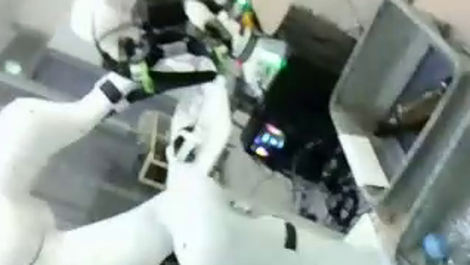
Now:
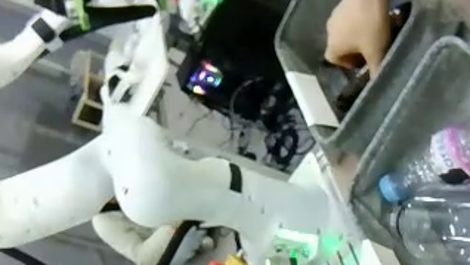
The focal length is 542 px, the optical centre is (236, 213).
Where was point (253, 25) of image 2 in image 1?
[314, 89]
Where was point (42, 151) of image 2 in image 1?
[107, 207]
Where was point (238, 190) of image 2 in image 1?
[293, 247]
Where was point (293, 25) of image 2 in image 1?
[347, 89]
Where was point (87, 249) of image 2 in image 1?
out of view
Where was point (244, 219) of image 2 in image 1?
out of view
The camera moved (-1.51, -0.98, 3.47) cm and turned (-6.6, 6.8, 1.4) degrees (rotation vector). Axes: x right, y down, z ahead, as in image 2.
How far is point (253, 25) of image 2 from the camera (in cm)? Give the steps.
Match in image 1: (314, 89)
Lens distortion: too large to triangulate
Estimated depth ≈ 182.8 cm
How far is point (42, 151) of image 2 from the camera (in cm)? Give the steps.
Match in image 1: (107, 207)
Lens distortion: too large to triangulate
Estimated depth ≈ 388.6 cm
